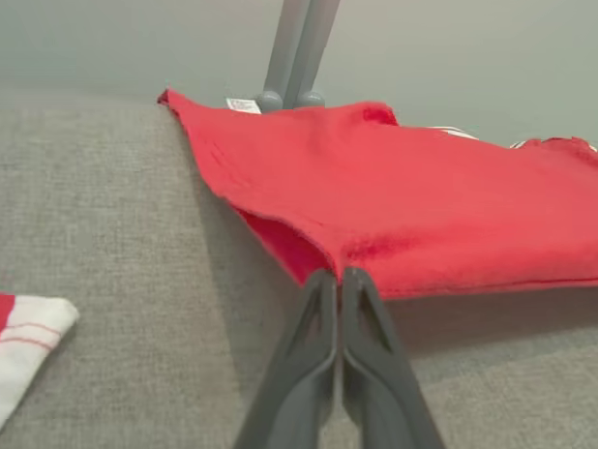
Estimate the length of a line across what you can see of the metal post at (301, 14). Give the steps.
True span: about 6.6 cm
Edges: (282, 10), (333, 22)
Span in pixels = sqrt((333 - 282)^2 + (22 - 10)^2) = 52 px
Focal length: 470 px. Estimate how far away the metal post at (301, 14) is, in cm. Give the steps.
Distance = focal length * true span / span in pixels = 470 * 6.6 / 52 = 59.7 cm
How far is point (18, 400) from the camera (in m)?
0.129
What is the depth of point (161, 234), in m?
0.195
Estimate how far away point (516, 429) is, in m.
0.177
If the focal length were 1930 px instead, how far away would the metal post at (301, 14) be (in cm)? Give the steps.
Distance = focal length * true span / span in pixels = 1930 * 6.6 / 52 = 245.0 cm
